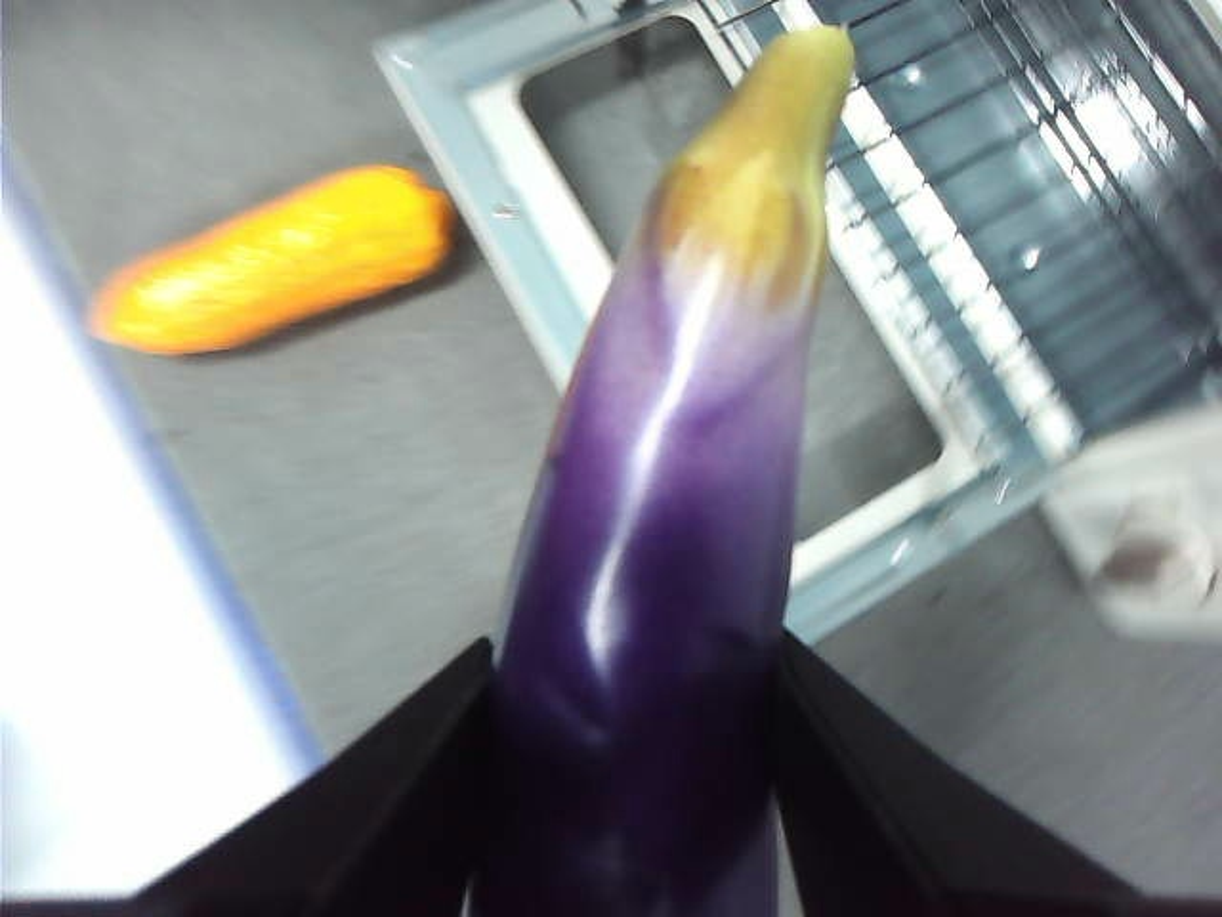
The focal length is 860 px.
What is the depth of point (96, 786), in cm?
32.2
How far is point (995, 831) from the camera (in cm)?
7.3
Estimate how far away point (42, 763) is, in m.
0.321
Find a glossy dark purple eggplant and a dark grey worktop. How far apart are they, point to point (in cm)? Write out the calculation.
Glossy dark purple eggplant: at (669, 554), depth: about 9.0 cm
Dark grey worktop: at (365, 461), depth: about 35.7 cm
Difference in the image plane: about 11.3 cm
Depth difference = 35.7 - 9.0 = 26.7 cm
Distance = sqrt(difference in the image plane^2 + depth difference^2) = sqrt(11.3^2 + 26.7^2) = 29.0 cm
